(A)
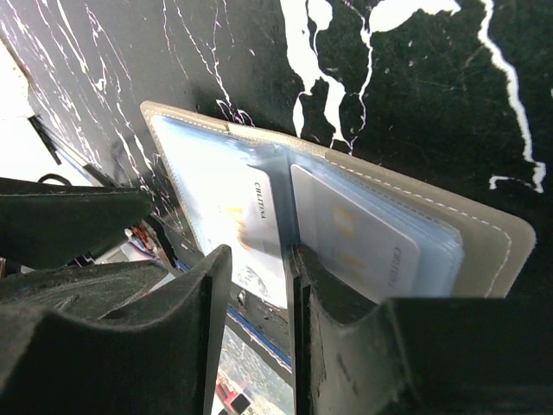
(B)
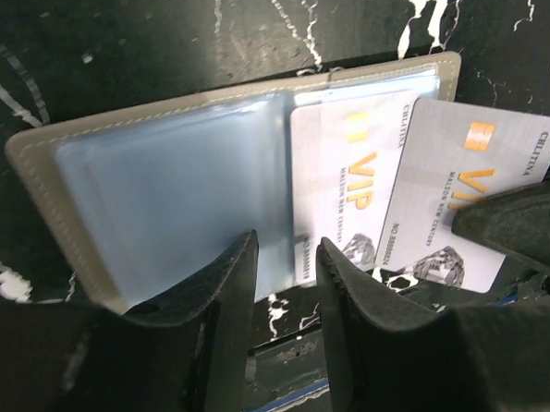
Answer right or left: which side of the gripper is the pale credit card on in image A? right
